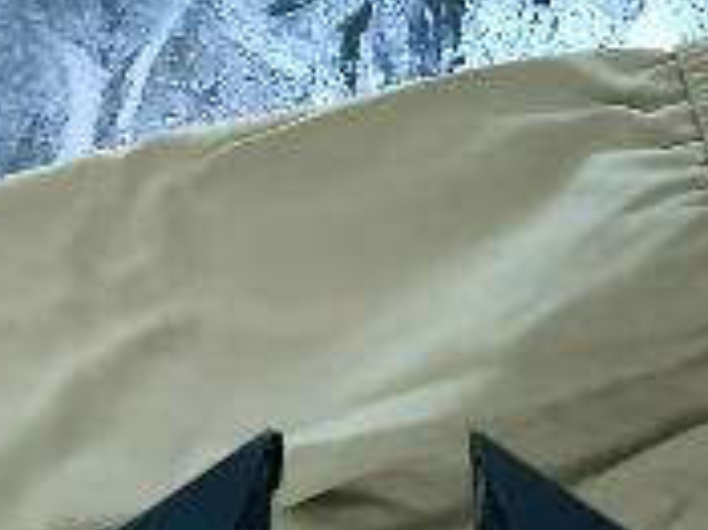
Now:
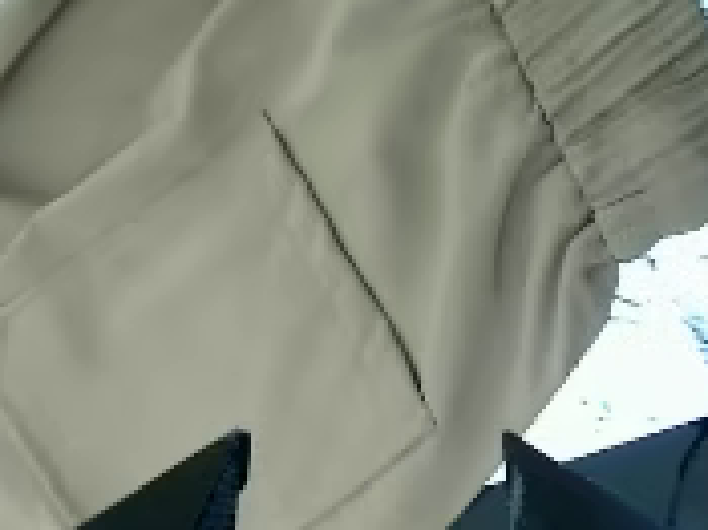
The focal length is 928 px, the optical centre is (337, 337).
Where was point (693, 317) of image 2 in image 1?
out of view
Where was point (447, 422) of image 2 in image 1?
out of view
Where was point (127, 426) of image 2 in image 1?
out of view
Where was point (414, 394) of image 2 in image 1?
out of view
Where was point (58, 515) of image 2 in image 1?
out of view
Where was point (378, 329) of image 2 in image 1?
out of view
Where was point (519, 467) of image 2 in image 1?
on the gripper
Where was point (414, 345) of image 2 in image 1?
out of view
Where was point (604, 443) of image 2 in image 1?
out of view
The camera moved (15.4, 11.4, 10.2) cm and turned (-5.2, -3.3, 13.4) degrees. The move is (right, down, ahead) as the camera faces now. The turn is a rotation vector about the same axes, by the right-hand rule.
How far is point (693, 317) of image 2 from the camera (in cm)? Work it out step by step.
Match in image 1: out of view, so can't triangulate
Depth by eye ≈ 27.8 cm
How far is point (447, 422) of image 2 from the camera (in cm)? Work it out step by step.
Match in image 1: out of view, so can't triangulate
Depth by eye ≈ 30.6 cm
